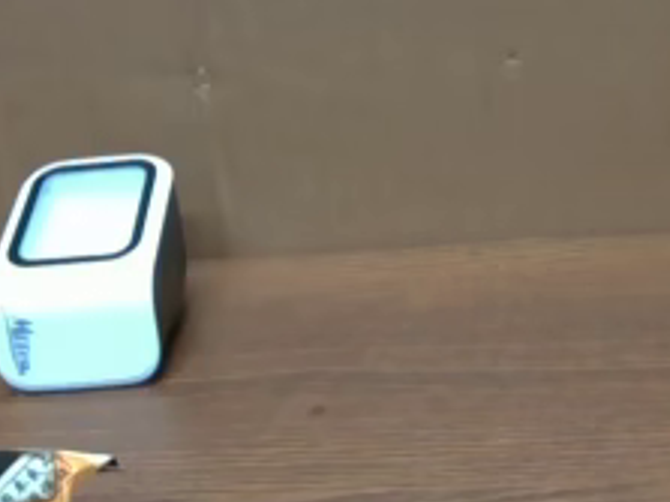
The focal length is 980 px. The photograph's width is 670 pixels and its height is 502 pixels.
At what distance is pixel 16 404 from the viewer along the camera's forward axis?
524 millimetres

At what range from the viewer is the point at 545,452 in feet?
1.413

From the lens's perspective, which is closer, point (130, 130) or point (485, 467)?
point (485, 467)

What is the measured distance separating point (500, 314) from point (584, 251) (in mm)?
102

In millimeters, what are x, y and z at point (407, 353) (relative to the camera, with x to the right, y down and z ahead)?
(40, 56, 528)

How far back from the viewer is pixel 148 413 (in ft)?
1.645

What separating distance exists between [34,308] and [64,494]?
17.7cm

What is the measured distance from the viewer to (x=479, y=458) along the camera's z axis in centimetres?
43.2

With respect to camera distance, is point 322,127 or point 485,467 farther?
point 322,127

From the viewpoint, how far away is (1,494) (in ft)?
1.128

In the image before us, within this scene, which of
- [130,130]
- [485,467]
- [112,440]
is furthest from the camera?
[130,130]

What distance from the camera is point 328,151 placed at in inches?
25.57

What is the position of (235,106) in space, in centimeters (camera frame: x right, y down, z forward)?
(-6.3, -9.4, 64.5)

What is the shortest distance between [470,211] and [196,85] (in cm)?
19.8

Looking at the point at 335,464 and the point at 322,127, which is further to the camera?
the point at 322,127

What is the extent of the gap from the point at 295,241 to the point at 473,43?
18.1 cm

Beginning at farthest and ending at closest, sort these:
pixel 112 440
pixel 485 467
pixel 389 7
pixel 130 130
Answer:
pixel 130 130 → pixel 389 7 → pixel 112 440 → pixel 485 467

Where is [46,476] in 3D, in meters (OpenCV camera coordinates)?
(-0.102, 0.081, 0.352)

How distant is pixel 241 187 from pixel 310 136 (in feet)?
0.199

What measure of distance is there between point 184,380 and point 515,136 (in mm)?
266

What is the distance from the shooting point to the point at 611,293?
565 mm

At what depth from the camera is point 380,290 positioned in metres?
0.605

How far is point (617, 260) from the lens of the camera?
0.609 m
